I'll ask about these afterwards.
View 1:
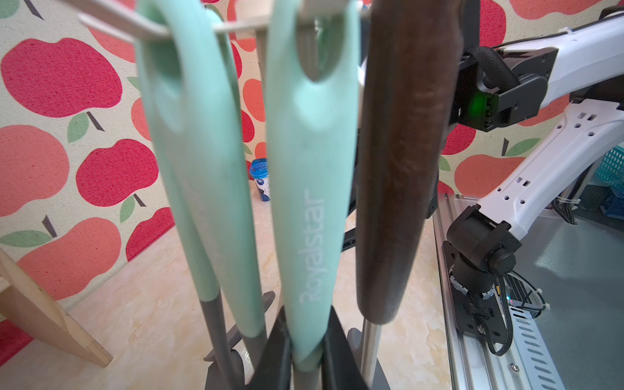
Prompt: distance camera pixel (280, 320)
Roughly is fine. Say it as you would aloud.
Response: Eight centimetres

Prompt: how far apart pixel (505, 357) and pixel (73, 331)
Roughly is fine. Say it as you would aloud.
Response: Sixty-three centimetres

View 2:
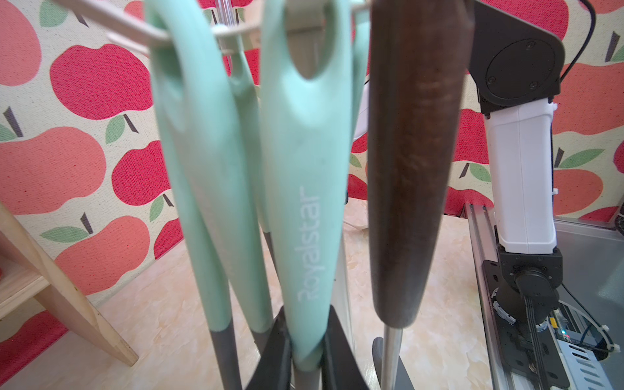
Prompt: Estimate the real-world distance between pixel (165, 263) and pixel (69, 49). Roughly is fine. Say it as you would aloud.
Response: Forty-six centimetres

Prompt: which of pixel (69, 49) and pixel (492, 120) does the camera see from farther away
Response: Pixel (69, 49)

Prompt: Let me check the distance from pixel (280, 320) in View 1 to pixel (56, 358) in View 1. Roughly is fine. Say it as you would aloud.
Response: Fifty-six centimetres

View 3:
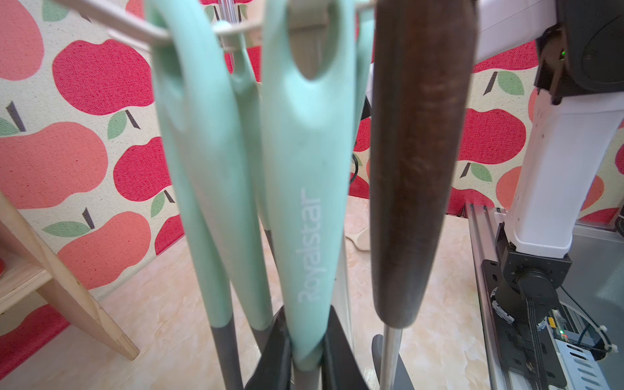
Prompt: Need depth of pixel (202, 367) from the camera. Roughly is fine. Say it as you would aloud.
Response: Thirty-six centimetres

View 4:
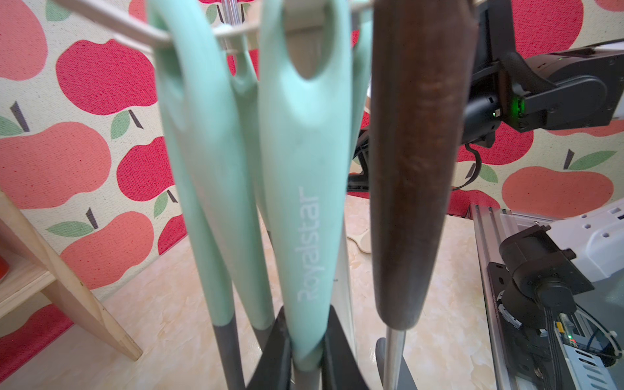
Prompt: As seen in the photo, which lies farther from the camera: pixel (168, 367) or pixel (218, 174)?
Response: Pixel (168, 367)

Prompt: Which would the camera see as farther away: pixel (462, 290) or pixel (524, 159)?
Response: Pixel (524, 159)

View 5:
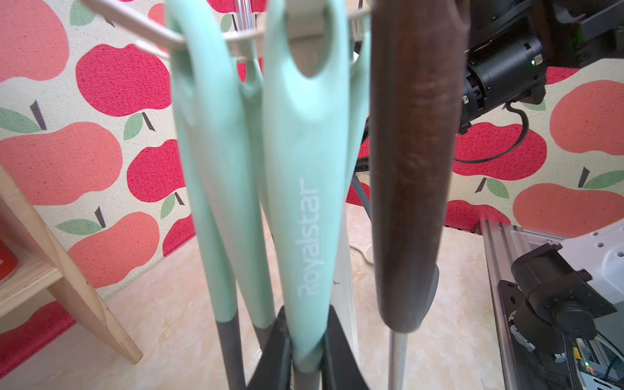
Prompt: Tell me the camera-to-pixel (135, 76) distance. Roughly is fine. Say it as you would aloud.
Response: Forty-seven centimetres

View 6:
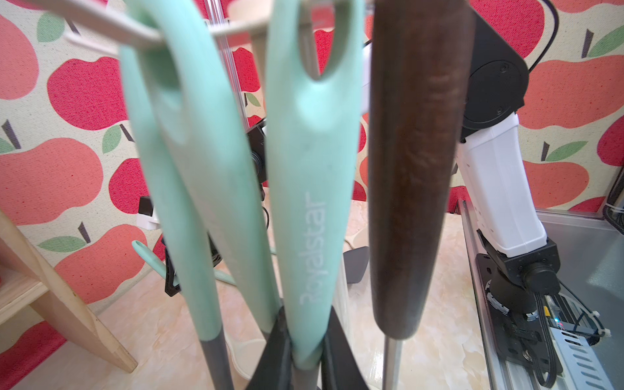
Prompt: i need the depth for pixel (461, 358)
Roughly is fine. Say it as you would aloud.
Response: Thirty-four centimetres

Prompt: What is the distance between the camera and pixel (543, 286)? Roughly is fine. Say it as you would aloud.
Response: Thirty centimetres

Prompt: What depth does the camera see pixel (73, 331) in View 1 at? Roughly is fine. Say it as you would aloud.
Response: Thirty-one centimetres

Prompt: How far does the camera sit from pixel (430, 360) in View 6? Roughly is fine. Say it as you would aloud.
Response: Thirty-four centimetres

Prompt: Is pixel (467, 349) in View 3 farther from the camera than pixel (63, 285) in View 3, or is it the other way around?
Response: Pixel (467, 349) in View 3

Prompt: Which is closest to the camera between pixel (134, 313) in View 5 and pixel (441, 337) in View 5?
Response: Pixel (441, 337) in View 5

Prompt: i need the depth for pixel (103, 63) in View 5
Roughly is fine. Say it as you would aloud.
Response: Forty-two centimetres

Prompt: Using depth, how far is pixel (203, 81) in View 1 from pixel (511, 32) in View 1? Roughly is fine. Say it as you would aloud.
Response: Sixty-seven centimetres

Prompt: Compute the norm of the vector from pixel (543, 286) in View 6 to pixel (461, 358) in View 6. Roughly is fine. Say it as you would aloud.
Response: Fifteen centimetres

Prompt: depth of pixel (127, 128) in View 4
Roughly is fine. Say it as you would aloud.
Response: Forty-eight centimetres

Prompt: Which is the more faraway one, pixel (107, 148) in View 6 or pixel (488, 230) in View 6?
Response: Pixel (107, 148) in View 6

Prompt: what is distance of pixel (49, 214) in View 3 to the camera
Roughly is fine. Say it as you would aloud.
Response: Forty centimetres

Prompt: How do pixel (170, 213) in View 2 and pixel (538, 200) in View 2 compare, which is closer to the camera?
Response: Pixel (538, 200) in View 2

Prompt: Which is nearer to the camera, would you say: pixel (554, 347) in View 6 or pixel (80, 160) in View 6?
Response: Pixel (554, 347) in View 6

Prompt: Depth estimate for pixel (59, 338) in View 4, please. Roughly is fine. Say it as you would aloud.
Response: Forty-one centimetres

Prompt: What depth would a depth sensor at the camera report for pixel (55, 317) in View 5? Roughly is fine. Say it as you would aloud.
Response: Forty-two centimetres

